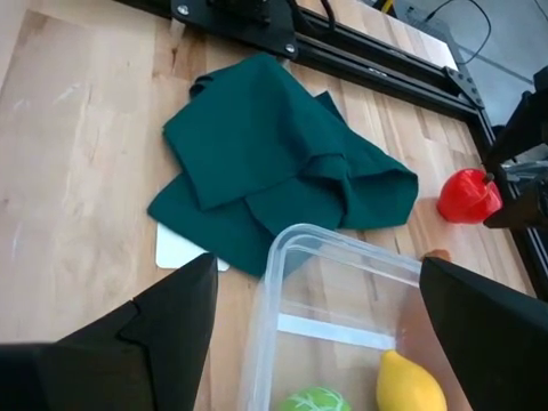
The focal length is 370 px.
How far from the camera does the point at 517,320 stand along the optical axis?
0.071 metres

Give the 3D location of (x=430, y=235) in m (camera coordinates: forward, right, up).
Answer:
(0.379, 0.162, -0.031)

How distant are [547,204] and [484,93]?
9.740 ft

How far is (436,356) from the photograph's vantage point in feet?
0.874

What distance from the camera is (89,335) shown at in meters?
0.062

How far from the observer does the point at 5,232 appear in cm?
20.9

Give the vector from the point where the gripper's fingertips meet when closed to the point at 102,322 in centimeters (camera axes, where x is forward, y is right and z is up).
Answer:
(-4.2, -4.4, -0.1)

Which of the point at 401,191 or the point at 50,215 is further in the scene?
the point at 401,191

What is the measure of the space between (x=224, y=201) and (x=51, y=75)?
0.491 ft

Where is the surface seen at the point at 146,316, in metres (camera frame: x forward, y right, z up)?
(0.069, -0.023, -0.020)

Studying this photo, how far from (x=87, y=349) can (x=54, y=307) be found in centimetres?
19.0

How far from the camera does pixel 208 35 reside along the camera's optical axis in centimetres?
35.7

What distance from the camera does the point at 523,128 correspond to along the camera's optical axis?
1.158ft

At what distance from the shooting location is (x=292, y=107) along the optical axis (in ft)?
1.010

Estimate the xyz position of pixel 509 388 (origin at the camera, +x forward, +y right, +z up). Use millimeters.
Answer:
(73, 48, -37)

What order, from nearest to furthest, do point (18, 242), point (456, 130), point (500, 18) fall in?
point (18, 242), point (456, 130), point (500, 18)

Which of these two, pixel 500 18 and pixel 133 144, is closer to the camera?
pixel 133 144

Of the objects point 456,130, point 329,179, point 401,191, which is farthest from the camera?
point 456,130

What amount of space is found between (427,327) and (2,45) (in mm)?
366

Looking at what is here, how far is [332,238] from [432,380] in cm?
12.1

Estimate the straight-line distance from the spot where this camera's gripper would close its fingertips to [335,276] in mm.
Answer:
197

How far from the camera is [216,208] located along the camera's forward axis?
0.271 meters

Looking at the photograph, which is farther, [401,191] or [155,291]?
[401,191]

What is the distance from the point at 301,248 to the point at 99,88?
0.191 metres

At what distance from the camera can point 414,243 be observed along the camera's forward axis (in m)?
0.362

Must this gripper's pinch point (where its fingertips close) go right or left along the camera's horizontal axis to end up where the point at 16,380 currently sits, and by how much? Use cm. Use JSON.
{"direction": "left", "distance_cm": 3.9}

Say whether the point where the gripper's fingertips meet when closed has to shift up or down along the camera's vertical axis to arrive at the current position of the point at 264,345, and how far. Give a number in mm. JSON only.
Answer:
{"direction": "down", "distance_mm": 46}
